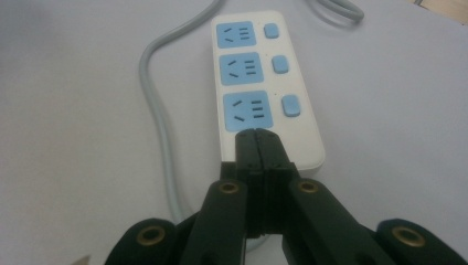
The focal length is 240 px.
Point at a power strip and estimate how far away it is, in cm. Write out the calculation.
Location: (262, 96)
Edges: (216, 96), (305, 89)
Apparent span = sqrt((305 - 216)^2 + (96 - 89)^2) = 89 px
Real span: about 6.9 cm
Depth = focal length * real span / apparent span = 240 * 6.9 / 89 = 18.6 cm
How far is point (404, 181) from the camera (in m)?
0.178
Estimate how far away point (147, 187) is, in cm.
18.3
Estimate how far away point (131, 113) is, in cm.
21.6
